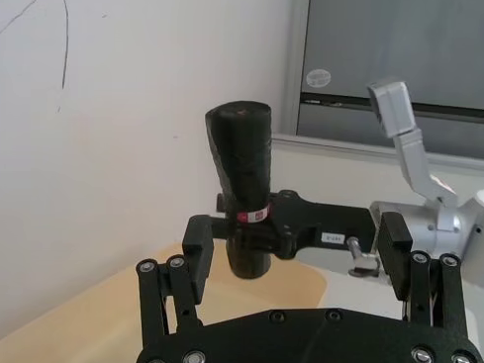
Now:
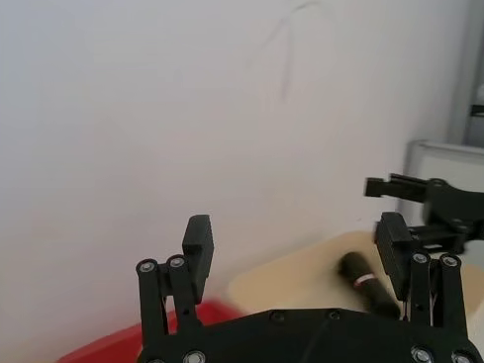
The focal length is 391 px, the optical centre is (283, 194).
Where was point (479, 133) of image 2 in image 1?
[309, 119]
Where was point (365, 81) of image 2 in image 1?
[181, 65]
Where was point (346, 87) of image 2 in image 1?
[156, 72]
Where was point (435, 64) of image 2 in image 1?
[261, 49]
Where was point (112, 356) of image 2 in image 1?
out of view
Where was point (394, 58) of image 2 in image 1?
[214, 40]
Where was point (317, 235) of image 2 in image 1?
[137, 247]
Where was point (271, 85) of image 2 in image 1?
[41, 67]
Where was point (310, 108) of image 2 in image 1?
[107, 97]
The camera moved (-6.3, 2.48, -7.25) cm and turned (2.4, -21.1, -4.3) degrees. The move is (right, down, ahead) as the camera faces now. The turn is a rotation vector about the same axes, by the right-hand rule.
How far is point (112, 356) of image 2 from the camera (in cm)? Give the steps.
In image 1: out of view, so can't triangulate
Depth ≈ 39.2 cm
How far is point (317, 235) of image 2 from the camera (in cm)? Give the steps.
In image 1: (137, 247)
Lens distortion: small
Without the rotation = (137, 247) rotated by (-2.4, 21.1, 4.3) degrees = (283, 255)
Shift in x = 283 − 317 = -34 px
Pixels from centre = 283 − 283 = 0 px
Depth = (focal length × move right − pixels from centre × move ahead) / shift = (391 × (-6.3) − 0 × (-7.25)) / (-34) = (-2463.3 − 0) / (-34) = -2463.3 / (-34) = 72.5 cm
